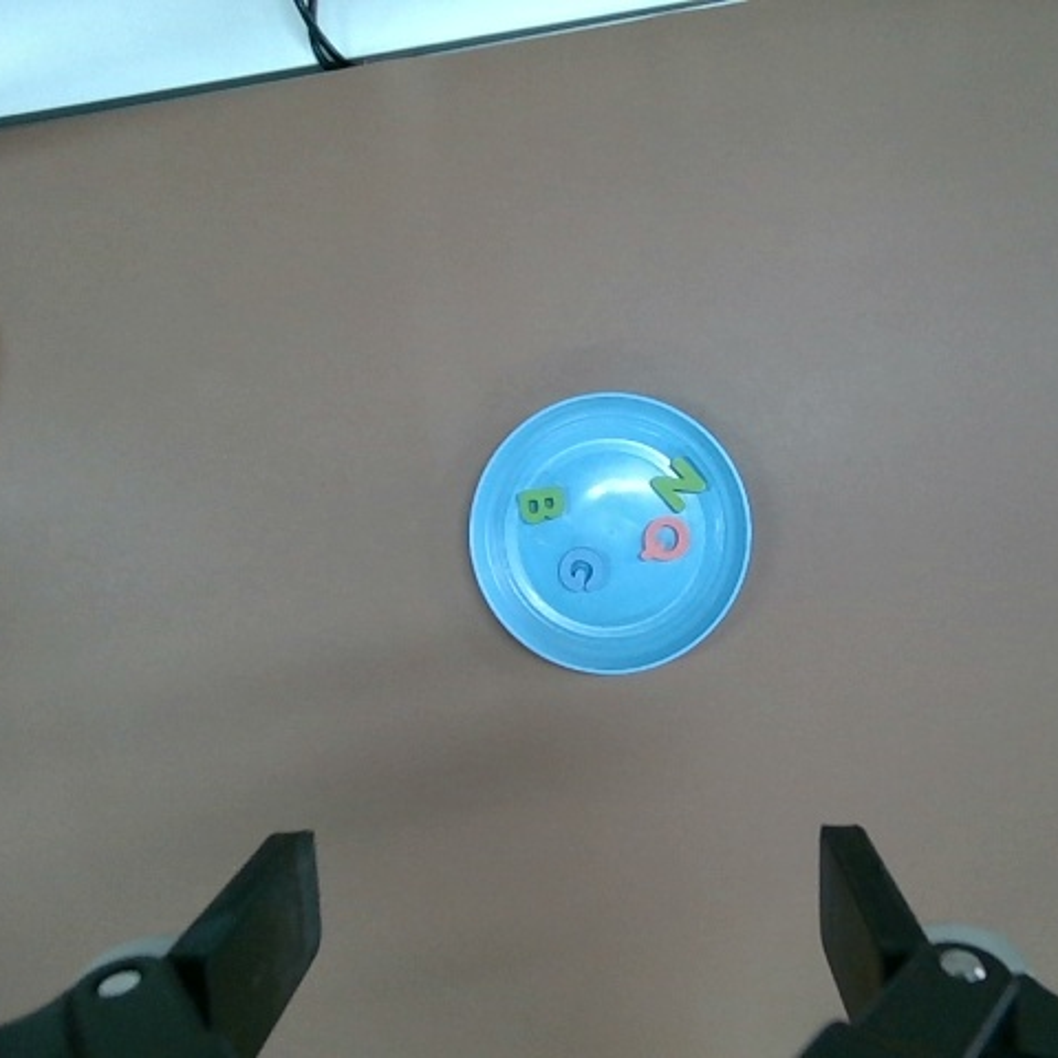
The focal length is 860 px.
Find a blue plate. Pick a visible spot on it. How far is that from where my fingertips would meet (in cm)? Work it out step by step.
Where the fingertips would meet: pixel (568, 843), depth ≈ 16.4 cm
Blue plate: pixel (611, 516), depth ≈ 62.1 cm
Forward = object depth − fingertip depth = 62.1 − 16.4 = 45.7 cm
Right of the fingertips ≈ 0.1 cm
Down from the fingertips ≈ -7.1 cm
Straight-line distance = √(forward² + right² + down²) = √(45.7² + 0.1² + (-7.1)²) = 46.2 cm
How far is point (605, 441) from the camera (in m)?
0.618
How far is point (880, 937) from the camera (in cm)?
11.3
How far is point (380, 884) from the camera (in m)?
0.625
